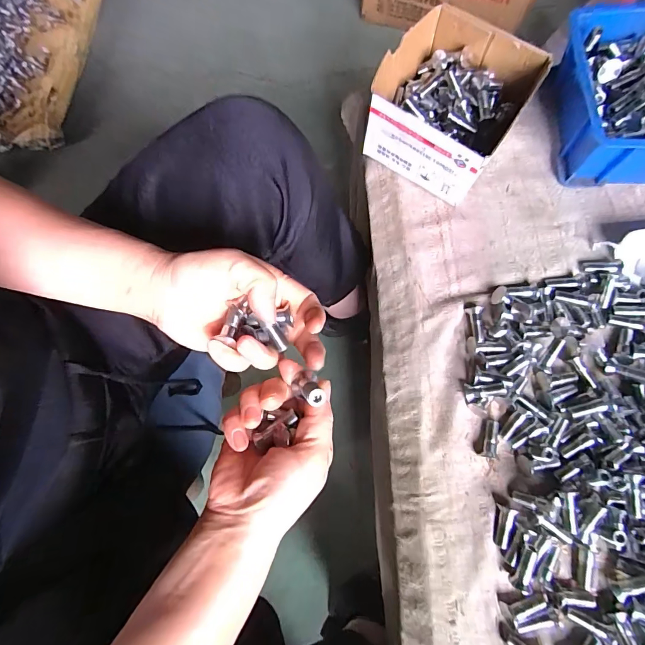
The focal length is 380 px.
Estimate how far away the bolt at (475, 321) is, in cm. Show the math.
Endpoints: (473, 303), (476, 343)
Physical size ≈ 4.1 cm
Size in the image = √((476 - 473)² + (343 - 303)²) = 40 px
Distance from the camera = focal length × physical size / size in the image = 380 × 4.1 / 40 = 38.9 cm
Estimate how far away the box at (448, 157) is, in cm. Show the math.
Endpoints: (492, 25), (403, 177)
Physical size ≈ 19.3 cm
Size in the image = √((492 - 403)² + (177 - 25)²) = 176 px
Distance from the camera = focal length × physical size / size in the image = 380 × 19.3 / 176 = 41.7 cm
